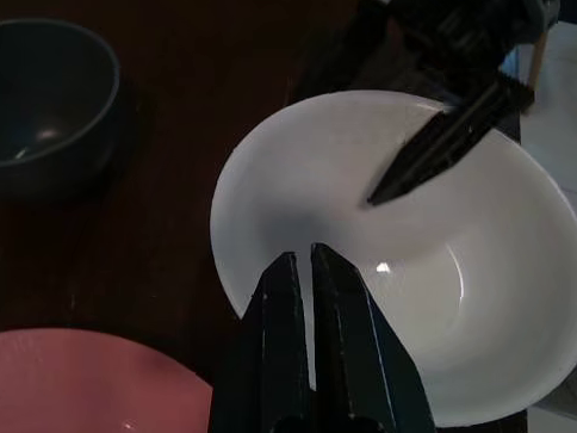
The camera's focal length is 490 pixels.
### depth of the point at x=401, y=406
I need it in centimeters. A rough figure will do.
7cm or so.

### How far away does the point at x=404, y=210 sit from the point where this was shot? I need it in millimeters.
256mm.

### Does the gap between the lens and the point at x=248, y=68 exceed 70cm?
No.

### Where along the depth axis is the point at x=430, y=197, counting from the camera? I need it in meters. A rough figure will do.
The depth is 0.25m.

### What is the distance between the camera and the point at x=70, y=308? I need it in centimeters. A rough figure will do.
I'd estimate 24cm.

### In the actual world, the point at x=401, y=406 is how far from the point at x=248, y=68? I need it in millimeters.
Roughly 308mm in a straight line.

